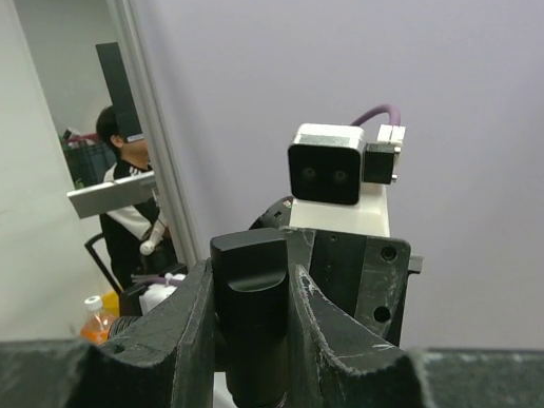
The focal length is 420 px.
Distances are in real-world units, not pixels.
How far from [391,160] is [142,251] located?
1.442 meters

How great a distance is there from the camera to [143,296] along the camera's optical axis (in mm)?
475

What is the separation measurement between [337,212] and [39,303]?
264.5 centimetres

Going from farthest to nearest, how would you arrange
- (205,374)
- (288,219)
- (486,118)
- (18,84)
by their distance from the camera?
(18,84)
(486,118)
(288,219)
(205,374)

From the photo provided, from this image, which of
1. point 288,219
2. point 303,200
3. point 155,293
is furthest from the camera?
point 155,293

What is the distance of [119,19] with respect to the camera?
0.665 m

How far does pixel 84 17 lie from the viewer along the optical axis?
324.7cm

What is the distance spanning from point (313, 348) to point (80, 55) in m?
3.601

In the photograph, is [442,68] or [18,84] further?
[18,84]

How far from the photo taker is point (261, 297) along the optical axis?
0.127 meters

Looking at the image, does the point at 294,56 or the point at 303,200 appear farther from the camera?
the point at 294,56

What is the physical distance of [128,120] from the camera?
98.4 centimetres

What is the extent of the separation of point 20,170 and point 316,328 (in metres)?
2.870

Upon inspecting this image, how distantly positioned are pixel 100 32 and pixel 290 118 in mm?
3337

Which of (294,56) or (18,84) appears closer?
(294,56)

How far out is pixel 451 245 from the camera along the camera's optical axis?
0.617 meters

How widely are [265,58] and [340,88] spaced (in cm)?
12.1

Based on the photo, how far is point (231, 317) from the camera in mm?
130

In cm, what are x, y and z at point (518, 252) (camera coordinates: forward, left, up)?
(59.2, -34.8, -6.9)

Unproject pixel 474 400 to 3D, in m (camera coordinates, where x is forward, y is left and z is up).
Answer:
(0.031, -0.015, -0.015)

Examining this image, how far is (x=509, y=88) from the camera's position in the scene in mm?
545

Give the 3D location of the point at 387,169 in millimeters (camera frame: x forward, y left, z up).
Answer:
(241, -66, 20)

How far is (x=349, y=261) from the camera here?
227mm
